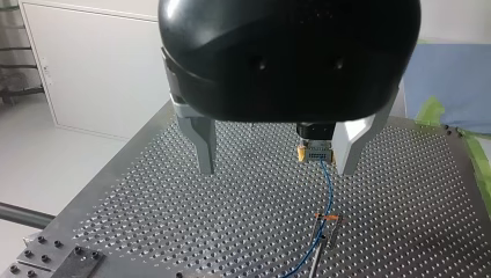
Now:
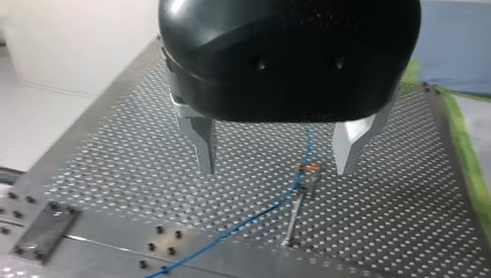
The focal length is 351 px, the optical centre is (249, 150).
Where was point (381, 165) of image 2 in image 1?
[403, 210]
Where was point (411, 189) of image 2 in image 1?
[435, 236]
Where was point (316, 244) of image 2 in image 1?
out of view
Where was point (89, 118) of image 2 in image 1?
[117, 164]
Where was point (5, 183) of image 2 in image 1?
[37, 227]
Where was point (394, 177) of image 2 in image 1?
[416, 224]
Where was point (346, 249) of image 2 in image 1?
out of view
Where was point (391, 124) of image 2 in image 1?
[413, 168]
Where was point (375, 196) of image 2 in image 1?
[397, 243]
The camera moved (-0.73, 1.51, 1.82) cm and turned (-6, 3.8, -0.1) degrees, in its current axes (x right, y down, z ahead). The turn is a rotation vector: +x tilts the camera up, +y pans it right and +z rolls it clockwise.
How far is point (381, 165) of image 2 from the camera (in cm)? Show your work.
Same point in image 1: (403, 210)
Lens distortion: small
With the camera's turn undone = (403, 210) rotated by (6, -3.8, 0.1) degrees = (374, 172)
Shift in x = 374 - 381 = -7 px, too small to triangulate
Estimated depth ≈ 71.7 cm
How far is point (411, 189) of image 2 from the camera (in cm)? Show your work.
Same point in image 1: (435, 236)
Lens distortion: small
With the camera's turn undone = (435, 236) rotated by (6, -3.8, 0.1) degrees = (403, 196)
Shift in x = 403 - 411 = -8 px, too small to triangulate
Estimated depth ≈ 67.1 cm
